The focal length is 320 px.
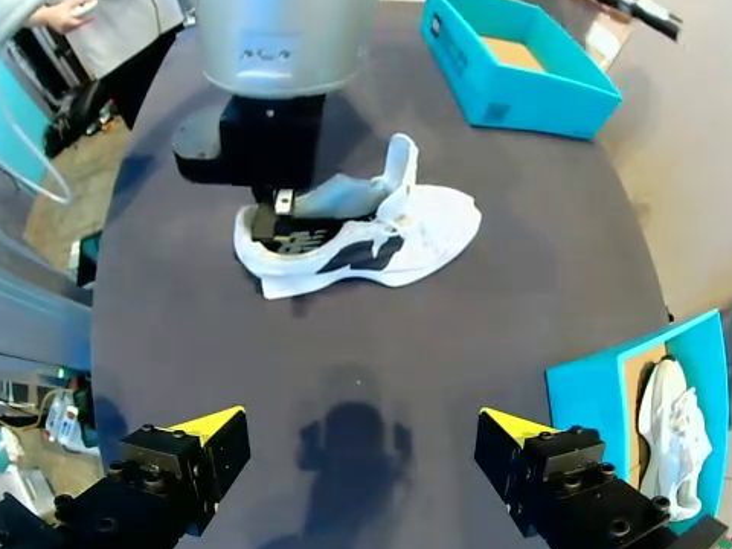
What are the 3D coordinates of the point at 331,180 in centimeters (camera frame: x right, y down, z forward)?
(-3.5, -9.7, 32.0)

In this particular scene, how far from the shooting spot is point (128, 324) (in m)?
0.360

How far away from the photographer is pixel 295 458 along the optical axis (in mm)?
320

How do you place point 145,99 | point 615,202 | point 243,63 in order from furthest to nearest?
point 145,99 → point 615,202 → point 243,63

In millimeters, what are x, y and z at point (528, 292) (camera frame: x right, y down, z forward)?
(222, 21, 400)

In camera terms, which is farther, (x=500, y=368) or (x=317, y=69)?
(x=500, y=368)

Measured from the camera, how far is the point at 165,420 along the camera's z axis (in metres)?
0.322

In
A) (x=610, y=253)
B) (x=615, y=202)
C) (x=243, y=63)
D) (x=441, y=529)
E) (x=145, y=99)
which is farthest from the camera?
(x=145, y=99)

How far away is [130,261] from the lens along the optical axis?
1.284 feet

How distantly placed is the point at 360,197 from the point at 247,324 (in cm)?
20.1

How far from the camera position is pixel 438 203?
366mm

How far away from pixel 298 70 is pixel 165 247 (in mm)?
377

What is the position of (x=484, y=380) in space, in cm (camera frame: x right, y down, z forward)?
(14.5, 12.8, 35.9)

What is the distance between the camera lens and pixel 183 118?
490 millimetres

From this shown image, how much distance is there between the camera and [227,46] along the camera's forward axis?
0.115 meters

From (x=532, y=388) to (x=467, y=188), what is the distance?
29.6 cm

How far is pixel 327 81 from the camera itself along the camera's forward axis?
14.4 cm

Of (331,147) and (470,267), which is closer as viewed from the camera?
(470,267)

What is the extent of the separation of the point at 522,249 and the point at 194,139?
1.371ft

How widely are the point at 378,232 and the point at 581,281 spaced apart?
13.03 inches

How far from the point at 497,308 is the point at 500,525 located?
0.294m

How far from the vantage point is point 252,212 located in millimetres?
303
